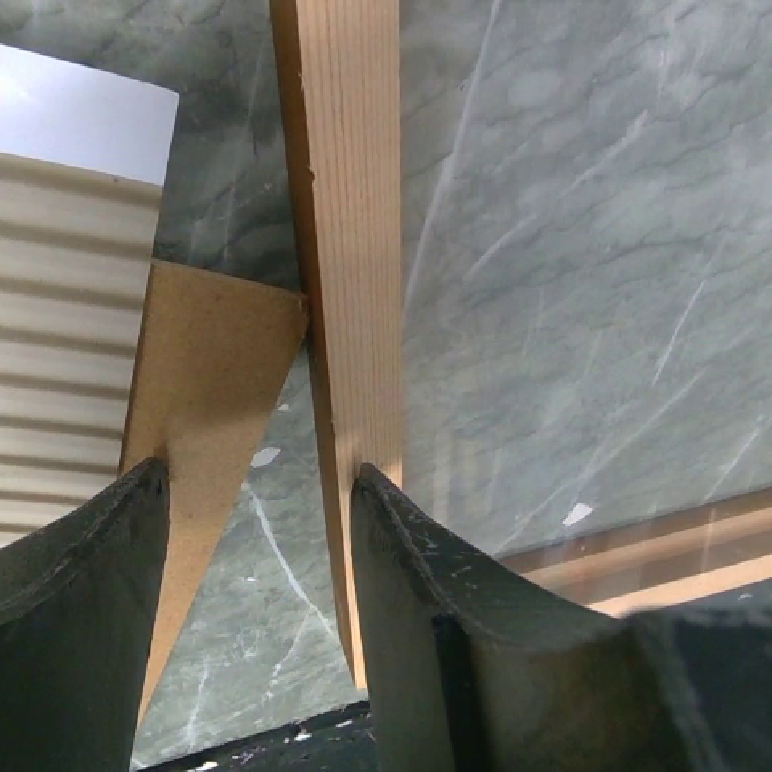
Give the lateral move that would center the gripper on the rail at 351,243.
0.017 meters to the right
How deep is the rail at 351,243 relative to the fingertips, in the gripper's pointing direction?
0.016 meters
